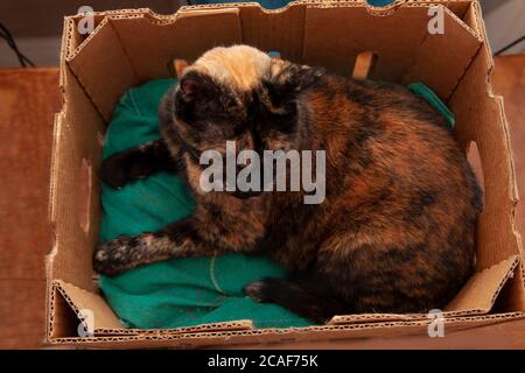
> For the spot at (218, 159) and the spot at (316, 50), whose distance to the camera is larger?
the spot at (316, 50)
> depth from camera for the tortoiseshell cat at (361, 210)
82.4 cm
> How far away from the viewer does the spot at (449, 267) sit?
81.2 cm
> what depth is the spot at (391, 106) at
84.0 cm
